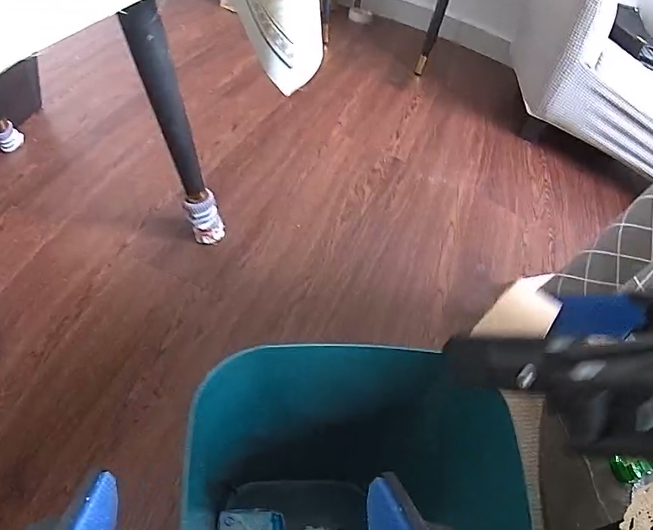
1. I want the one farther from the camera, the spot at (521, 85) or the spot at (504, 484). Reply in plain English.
The farther one is the spot at (521, 85).
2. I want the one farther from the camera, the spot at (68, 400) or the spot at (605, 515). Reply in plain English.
The farther one is the spot at (68, 400).
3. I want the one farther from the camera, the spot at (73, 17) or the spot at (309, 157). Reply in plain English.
The farther one is the spot at (309, 157).
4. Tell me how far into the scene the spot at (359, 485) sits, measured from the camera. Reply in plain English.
Maybe 50.2 centimeters.
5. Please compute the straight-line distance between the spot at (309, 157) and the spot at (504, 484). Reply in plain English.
approx 73.7 centimeters
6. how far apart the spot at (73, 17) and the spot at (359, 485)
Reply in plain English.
Estimated: 53.2 centimeters.
